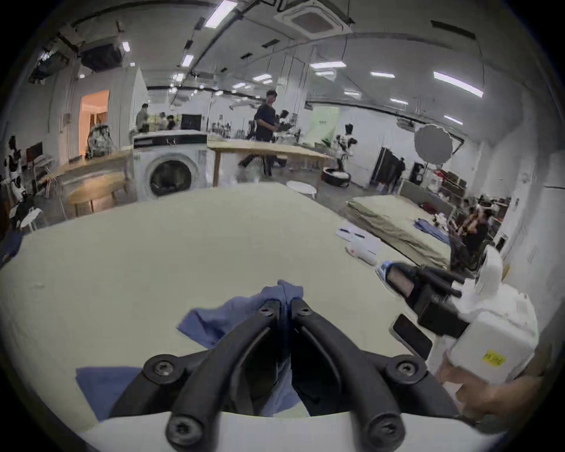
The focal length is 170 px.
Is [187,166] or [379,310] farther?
[187,166]

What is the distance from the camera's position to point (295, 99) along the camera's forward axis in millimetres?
5361

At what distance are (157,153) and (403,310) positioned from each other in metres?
1.571

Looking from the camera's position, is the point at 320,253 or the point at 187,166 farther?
the point at 187,166

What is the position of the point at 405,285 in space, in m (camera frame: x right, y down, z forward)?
(0.144, 0.070, 0.155)

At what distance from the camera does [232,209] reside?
70.1cm

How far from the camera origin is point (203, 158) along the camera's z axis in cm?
116.8

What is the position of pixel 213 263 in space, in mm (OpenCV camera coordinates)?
(-189, 102, 425)

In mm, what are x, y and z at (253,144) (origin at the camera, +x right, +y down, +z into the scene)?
(-332, -936, 1740)

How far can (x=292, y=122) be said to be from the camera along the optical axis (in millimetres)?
5856

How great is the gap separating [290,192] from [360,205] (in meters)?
0.880

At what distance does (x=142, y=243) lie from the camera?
407 millimetres

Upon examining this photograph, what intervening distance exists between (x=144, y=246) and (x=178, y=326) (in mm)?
294

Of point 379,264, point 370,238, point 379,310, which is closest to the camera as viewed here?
point 379,310

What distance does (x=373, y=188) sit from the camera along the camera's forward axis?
4.828m

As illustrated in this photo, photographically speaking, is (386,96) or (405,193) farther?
(386,96)

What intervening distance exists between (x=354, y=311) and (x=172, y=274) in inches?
18.85

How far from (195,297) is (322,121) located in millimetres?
5491

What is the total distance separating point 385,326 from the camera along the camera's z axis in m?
0.342

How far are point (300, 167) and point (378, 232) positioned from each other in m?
3.862

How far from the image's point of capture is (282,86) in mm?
5026

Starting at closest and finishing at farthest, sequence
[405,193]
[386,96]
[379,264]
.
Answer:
1. [379,264]
2. [405,193]
3. [386,96]

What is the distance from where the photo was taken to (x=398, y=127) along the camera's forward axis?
4871mm
